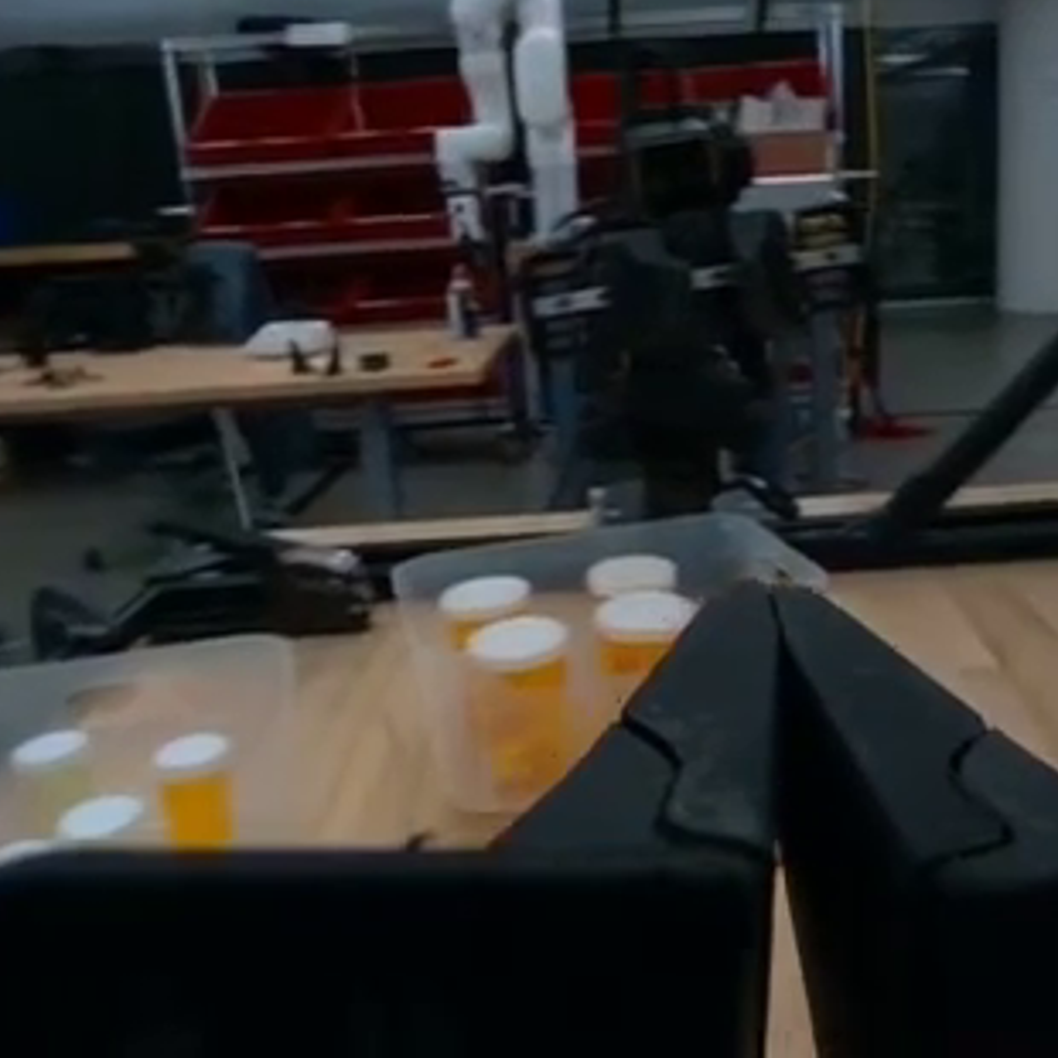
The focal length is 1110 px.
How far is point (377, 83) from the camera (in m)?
4.01
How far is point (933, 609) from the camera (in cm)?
71.2
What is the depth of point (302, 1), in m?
4.82
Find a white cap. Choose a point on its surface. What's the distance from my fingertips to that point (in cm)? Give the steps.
Where the fingertips would meet: at (786, 645), depth ≈ 11.0 cm
White cap: at (513, 646), depth ≈ 50.3 cm
Forward = object depth - fingertip depth = 50.3 - 11.0 = 39.3 cm
Right of the fingertips ≈ -8.7 cm
Down from the fingertips ≈ 6.9 cm
Straight-line distance = √(forward² + right² + down²) = √(39.3² + (-8.7)² + 6.9²) = 40.8 cm
